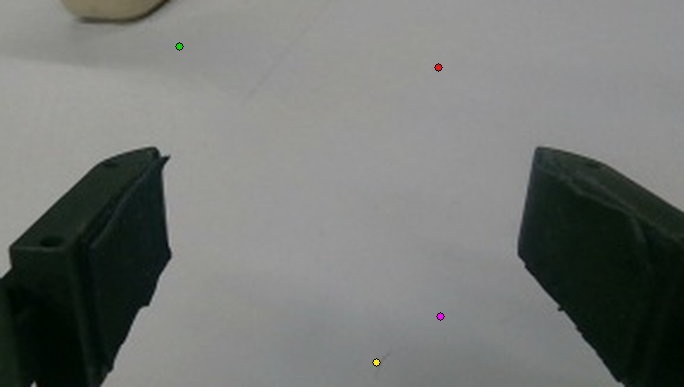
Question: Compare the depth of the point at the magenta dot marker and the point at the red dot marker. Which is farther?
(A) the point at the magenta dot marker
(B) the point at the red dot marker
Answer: (B)

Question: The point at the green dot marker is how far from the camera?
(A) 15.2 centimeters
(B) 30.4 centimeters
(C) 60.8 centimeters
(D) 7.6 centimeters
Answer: (B)

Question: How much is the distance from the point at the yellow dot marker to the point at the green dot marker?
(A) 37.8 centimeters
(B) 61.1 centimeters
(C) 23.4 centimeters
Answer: (C)

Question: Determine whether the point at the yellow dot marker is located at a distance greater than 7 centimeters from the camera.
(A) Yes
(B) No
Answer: (A)

